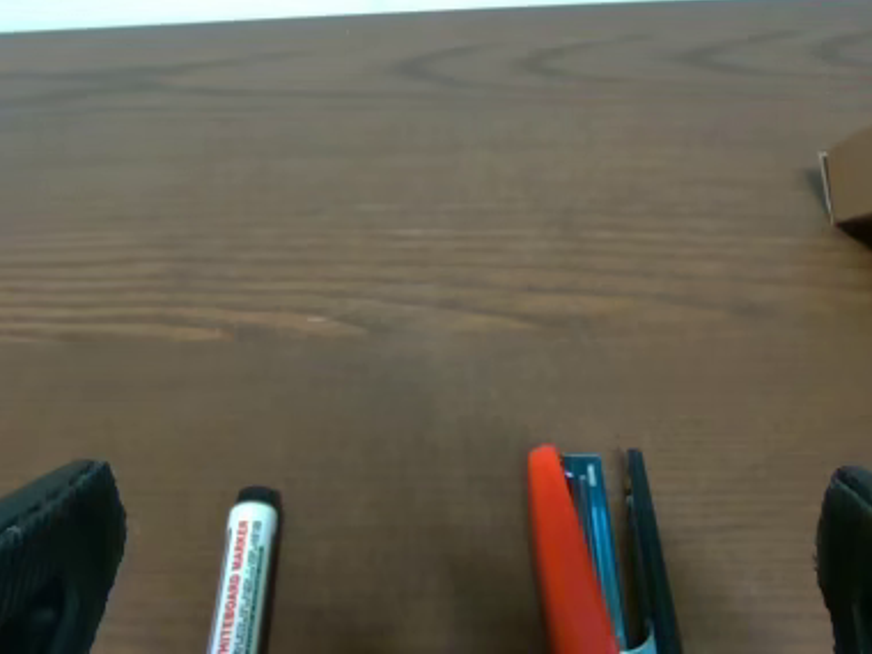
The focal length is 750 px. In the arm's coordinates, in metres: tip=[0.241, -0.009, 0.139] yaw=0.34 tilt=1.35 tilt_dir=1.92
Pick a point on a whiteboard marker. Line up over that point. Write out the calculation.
Whiteboard marker: pixel (248, 572)
Spot straight below the gripper: below the image
Error right in the image ≈ -0.071 m
Error up in the image ≈ 0.062 m
Image right, in the arm's axes = (cos(yaw), sin(yaw)) = (cos(0.34), sin(0.34)) = (0.943, 0.333)
Image up, in the arm's axes = (-sin(yaw), cos(yaw)) = (-0.333, 0.943)
Move = error right × image right + error up × image up = -0.071 × (0.943, 0.333) + 0.062 × (-0.333, 0.943) = (-0.088, 0.035) m
Target = tip + move = (0.241, -0.009) + (-0.088, 0.035) = (0.153, 0.026) m
Length of the move = √((-0.088)² + 0.035²) = 0.095 m
Already lined up (within 0.02 m)? 0.095 ≥ 0.02, so no
